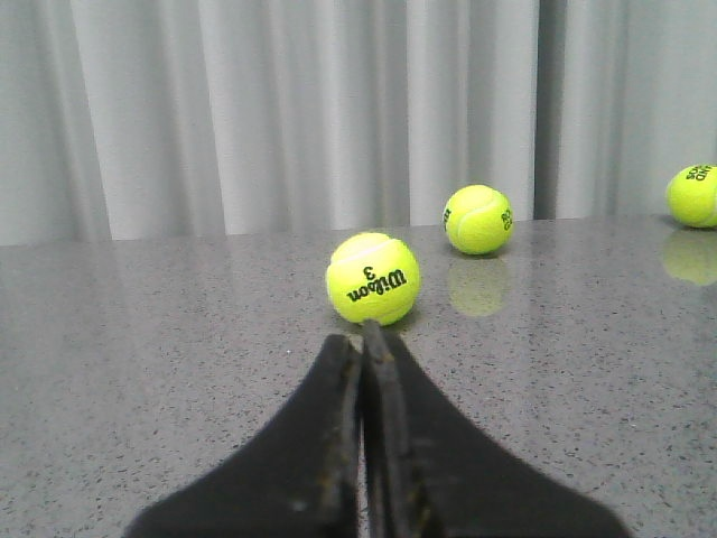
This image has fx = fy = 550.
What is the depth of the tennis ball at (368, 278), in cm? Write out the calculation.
True size ≈ 6.7 cm
Opposite edges: (326, 278), (420, 278)
Size in the image = 420 - 326 = 94 px
Distance = focal length × true size / size in the image = 550 × 6.7 / 94 = 39.2 cm
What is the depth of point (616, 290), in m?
0.44
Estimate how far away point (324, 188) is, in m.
0.67
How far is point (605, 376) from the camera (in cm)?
32.0
